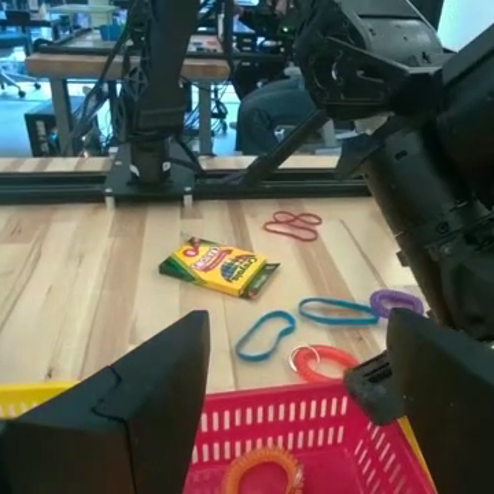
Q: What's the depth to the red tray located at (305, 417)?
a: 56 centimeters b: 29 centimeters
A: b: 29 centimeters
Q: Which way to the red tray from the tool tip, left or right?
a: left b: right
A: b: right
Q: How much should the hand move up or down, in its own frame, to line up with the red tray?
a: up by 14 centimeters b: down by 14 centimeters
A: b: down by 14 centimeters
